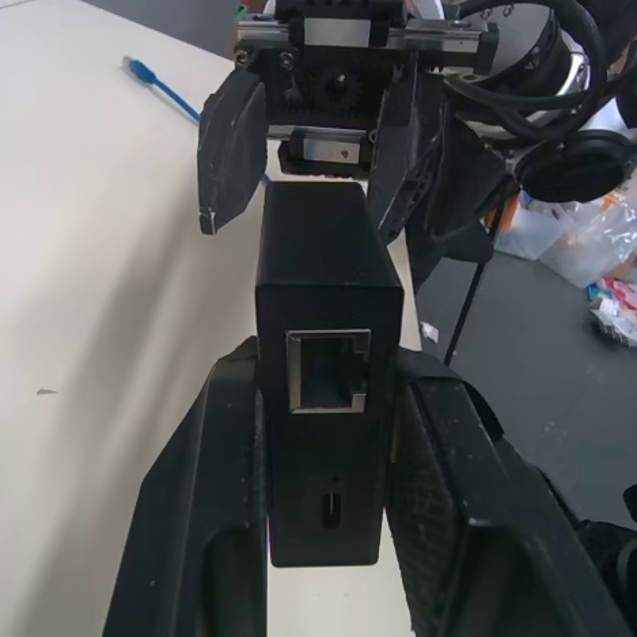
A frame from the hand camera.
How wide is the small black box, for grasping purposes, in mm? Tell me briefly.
About 19 mm.
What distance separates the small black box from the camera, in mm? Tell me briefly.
I'd say 74 mm.
